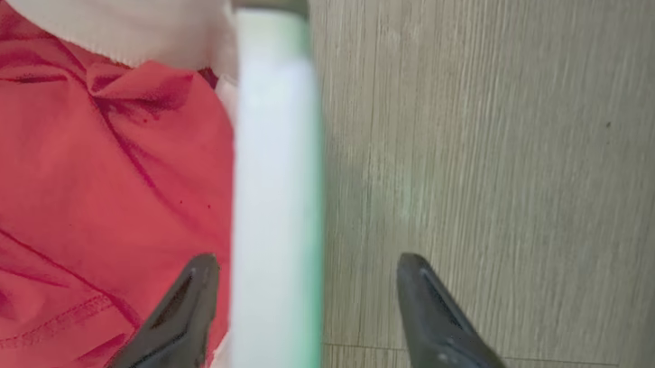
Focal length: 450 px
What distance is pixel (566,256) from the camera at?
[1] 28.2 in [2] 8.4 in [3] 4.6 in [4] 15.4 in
2
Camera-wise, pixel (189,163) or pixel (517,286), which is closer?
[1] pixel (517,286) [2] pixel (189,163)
2
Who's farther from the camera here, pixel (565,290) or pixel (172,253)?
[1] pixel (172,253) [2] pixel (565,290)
2
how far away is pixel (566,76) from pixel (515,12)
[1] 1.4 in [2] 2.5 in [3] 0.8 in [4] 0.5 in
1
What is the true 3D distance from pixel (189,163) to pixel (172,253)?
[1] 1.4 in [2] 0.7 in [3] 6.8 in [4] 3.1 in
1
